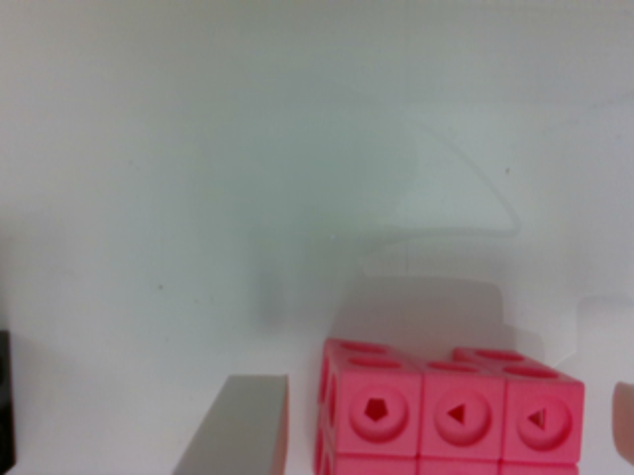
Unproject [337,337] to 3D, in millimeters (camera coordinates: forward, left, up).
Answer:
(179, -6, -30)

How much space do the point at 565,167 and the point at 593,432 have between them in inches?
3.20

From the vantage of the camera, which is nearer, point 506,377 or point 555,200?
point 506,377

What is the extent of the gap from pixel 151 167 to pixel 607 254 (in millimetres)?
138

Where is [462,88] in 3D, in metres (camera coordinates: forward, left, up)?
(0.182, -0.043, 0.044)

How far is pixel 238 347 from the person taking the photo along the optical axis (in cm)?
17.6

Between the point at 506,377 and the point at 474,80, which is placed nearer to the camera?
the point at 506,377

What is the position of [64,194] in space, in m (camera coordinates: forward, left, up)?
(0.171, 0.071, 0.012)

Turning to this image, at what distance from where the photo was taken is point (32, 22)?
17.0 cm

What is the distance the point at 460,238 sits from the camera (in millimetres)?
182

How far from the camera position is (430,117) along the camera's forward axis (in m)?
0.181

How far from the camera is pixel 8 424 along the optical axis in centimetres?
16.7

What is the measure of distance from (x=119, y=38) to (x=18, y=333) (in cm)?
8.7

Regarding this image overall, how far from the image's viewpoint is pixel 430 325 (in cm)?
18.1

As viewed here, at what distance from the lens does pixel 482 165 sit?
18.3 centimetres

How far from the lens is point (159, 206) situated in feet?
0.569

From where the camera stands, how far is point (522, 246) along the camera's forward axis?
18.4 centimetres

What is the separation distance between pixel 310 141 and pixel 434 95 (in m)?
0.040

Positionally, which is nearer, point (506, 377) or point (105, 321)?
point (506, 377)

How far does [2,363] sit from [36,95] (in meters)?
0.074
